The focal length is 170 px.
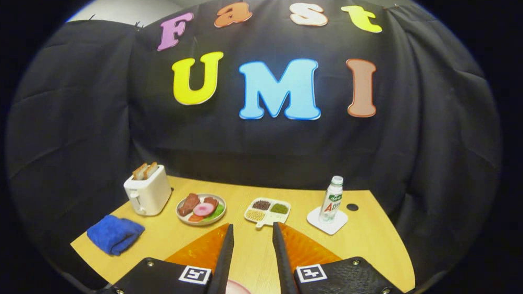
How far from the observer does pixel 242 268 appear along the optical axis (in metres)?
0.343

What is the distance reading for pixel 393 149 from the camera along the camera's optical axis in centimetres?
68.4

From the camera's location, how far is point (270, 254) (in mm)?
406

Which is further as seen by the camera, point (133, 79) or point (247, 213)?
point (133, 79)

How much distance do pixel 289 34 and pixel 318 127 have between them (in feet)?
1.715

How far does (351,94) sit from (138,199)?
1.004m

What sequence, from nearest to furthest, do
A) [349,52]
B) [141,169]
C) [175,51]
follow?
1. [141,169]
2. [349,52]
3. [175,51]

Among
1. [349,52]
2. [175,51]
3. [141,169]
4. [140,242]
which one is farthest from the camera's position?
[175,51]

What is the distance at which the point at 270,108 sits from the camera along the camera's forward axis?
27.95 inches

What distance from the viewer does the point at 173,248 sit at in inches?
14.71

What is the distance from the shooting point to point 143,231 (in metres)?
0.410

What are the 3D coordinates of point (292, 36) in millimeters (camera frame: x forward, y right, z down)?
(591, 148, -579)

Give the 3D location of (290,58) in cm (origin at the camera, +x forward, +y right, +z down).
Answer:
(62.9, 12.9, -44.5)

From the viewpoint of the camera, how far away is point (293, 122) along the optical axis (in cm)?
71.8

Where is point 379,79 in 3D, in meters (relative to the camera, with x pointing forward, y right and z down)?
(0.595, 0.575, -0.384)

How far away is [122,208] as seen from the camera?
49.7 centimetres

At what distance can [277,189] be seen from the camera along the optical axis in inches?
32.11

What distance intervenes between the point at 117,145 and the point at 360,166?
142.7 cm

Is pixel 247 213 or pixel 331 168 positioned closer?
pixel 247 213

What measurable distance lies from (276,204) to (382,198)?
0.681m

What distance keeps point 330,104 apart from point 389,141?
407 millimetres

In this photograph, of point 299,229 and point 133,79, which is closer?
point 299,229

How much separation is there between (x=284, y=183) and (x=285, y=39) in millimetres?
798
